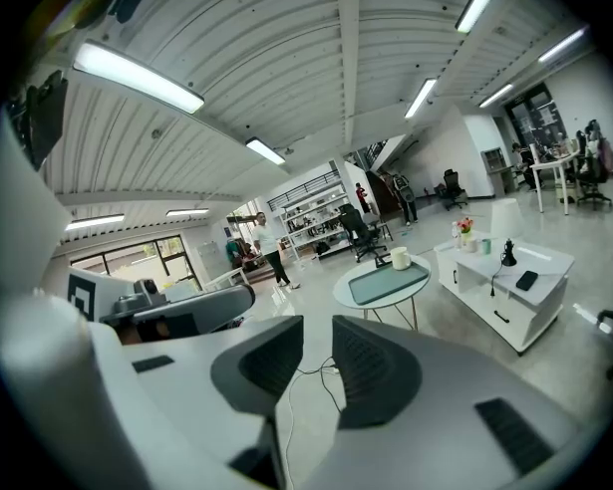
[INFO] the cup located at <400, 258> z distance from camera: 62.2 centimetres
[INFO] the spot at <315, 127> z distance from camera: 266.0 centimetres
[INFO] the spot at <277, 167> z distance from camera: 389.5 centimetres
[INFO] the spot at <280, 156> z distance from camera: 274.6 centimetres
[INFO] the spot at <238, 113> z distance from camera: 163.0 centimetres
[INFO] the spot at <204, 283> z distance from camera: 457.6 centimetres
